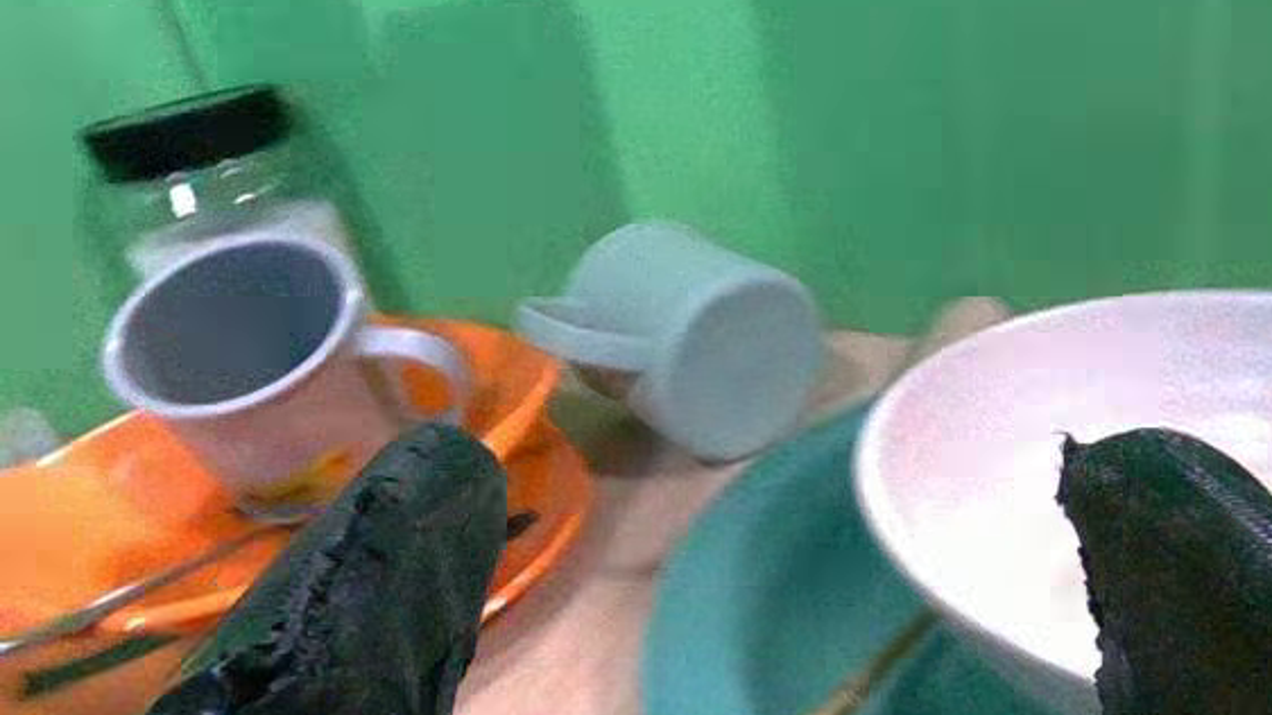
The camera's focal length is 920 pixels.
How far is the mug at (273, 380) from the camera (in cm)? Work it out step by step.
Real size ~ 7.8 cm
Opposite edges: (202, 462), (361, 283)
Size in pixels = sqrt((361 - 202)**2 + (462 - 283)**2) = 239 px
Distance = focal length * real size / size in pixels = 920 * 7.8 / 239 = 30.0 cm
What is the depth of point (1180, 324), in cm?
23.7
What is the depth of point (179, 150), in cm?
42.5
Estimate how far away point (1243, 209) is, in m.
0.32
